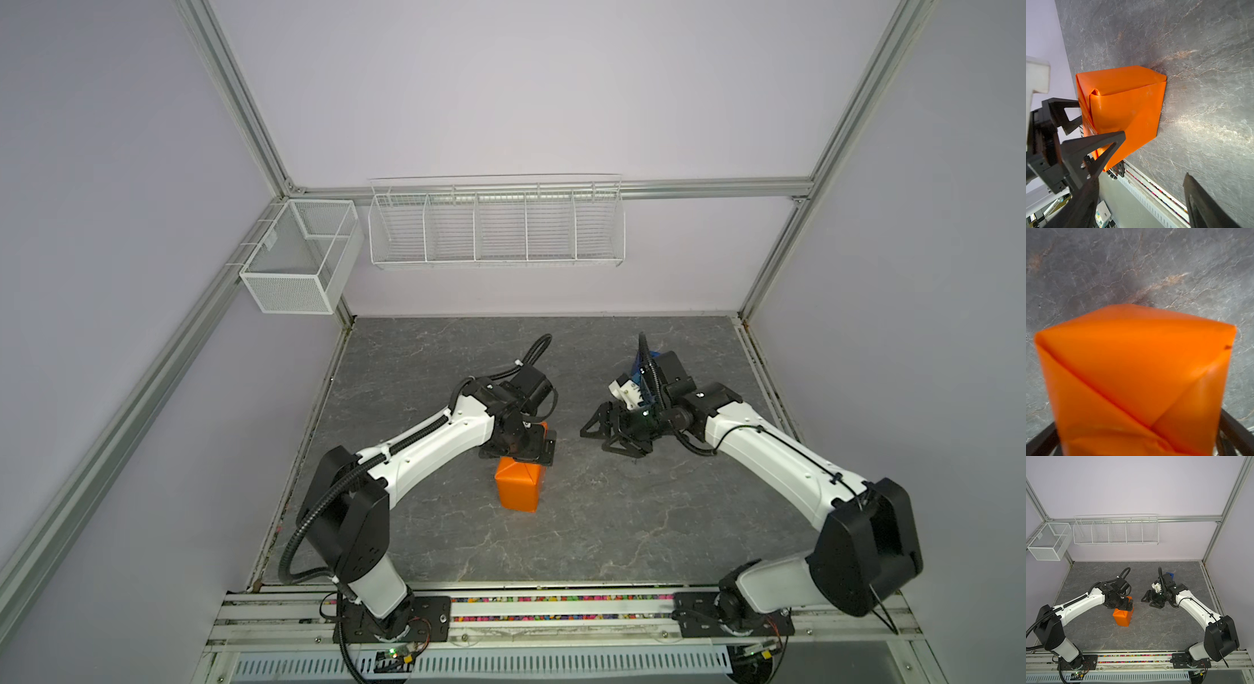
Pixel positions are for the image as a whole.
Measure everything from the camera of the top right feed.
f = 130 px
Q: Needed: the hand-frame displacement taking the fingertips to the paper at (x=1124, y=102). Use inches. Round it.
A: left 1, up 1, forward 4
